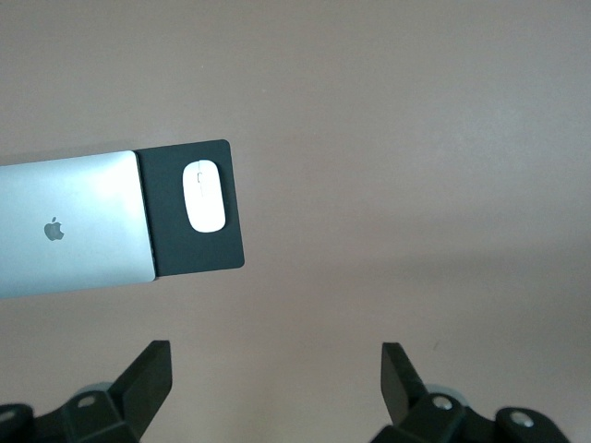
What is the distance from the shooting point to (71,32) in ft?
1.792

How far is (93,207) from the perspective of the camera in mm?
565

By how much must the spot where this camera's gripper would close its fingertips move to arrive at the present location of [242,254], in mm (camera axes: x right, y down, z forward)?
(-81, -15, 421)

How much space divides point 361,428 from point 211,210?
0.455 meters

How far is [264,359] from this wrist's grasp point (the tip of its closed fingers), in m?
0.472

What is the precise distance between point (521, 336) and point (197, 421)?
575 mm

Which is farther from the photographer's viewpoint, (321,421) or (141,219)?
(321,421)

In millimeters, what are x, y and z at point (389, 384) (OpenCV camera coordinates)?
(35, 62, 138)

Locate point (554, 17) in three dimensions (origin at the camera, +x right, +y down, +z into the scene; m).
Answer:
(0.398, -0.323, 0.553)

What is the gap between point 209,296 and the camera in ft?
1.942

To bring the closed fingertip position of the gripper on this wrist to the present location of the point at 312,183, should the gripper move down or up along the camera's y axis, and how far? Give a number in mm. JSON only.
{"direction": "up", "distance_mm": 130}

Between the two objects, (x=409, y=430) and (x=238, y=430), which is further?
(x=238, y=430)

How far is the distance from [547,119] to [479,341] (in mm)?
381

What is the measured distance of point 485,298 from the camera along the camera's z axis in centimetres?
59.7

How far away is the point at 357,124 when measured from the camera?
22.27 inches

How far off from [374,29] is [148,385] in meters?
0.584

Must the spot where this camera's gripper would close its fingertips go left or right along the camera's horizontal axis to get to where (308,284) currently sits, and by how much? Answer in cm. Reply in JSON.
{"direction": "right", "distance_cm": 2.8}

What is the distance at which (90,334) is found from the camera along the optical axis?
59.6 centimetres

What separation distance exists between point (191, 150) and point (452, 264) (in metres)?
0.463

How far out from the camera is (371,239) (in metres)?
0.585

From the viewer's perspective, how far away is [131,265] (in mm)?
576

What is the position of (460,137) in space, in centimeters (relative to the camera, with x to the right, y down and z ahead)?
(25.9, -14.0, 57.0)

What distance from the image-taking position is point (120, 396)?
0.372 ft

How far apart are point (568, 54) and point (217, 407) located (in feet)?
2.665

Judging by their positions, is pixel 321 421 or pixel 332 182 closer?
pixel 332 182
